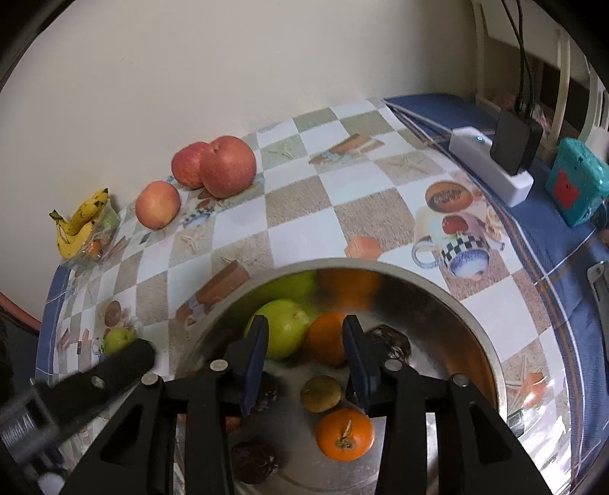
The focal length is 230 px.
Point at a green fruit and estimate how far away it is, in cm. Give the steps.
Pixel: (288, 320)
Endpoints: (260, 308), (299, 347)
Size in the image = √((299 - 260)² + (347 - 308)²) = 55 px
Actual size ≈ 3.7 cm
Distance from the camera = focal length × actual size / size in the image = 230 × 3.7 / 55 = 15.5 cm
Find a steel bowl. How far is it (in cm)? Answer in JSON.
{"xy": [449, 342], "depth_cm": 12.7}
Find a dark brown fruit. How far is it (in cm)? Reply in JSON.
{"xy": [252, 457], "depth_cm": 11.2}
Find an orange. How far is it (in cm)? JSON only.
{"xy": [343, 433], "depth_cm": 10.5}
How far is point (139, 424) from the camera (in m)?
0.046
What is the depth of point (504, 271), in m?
0.147
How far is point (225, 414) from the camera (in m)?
0.063
